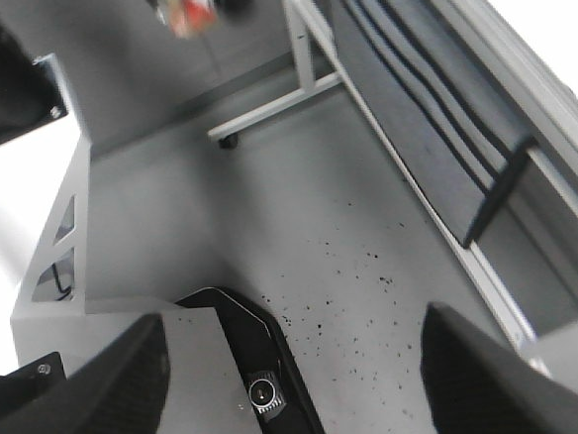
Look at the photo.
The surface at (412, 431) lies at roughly 975 millimetres from the camera.
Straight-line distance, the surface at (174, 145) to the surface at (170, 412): 808 millimetres.
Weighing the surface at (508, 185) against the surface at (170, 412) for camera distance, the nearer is the surface at (508, 185).
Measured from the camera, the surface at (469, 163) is 515 millimetres away.
